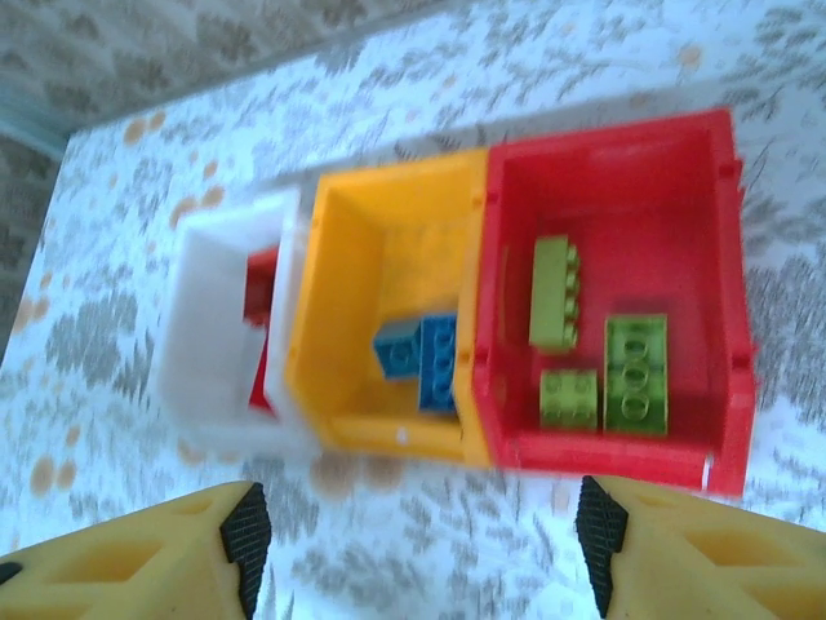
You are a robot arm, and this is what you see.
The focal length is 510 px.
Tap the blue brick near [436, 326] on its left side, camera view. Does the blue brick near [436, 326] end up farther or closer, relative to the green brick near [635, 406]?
closer
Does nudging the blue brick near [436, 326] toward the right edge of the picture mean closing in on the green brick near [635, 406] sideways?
yes
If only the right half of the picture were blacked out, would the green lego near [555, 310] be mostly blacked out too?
yes
